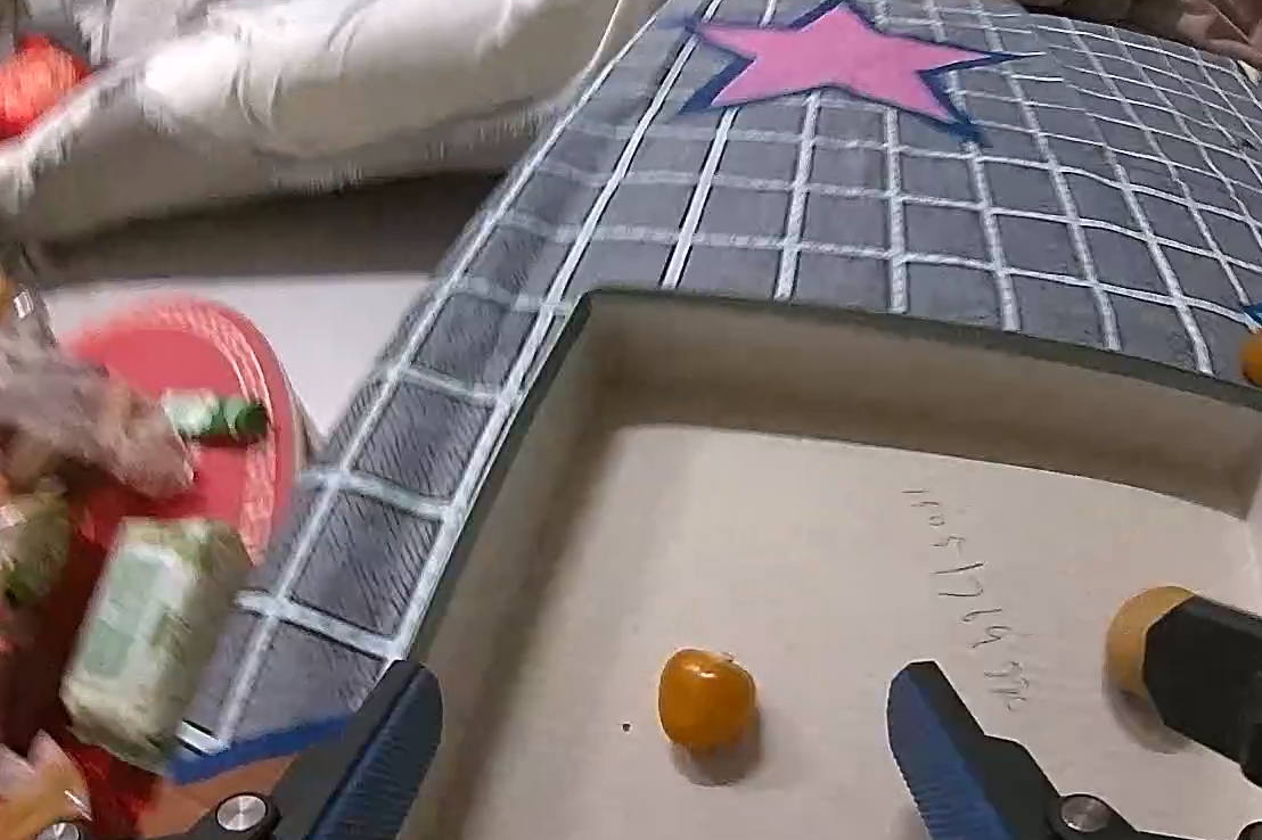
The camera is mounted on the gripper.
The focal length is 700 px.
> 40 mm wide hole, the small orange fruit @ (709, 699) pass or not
yes
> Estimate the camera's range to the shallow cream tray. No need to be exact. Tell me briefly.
The depth is 183 mm.
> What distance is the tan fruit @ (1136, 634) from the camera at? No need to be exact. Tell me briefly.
I'd estimate 125 mm.
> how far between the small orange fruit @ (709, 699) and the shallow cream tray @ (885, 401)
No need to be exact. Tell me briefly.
It comes to 97 mm.
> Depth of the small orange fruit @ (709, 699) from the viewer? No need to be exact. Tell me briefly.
It's 133 mm away.
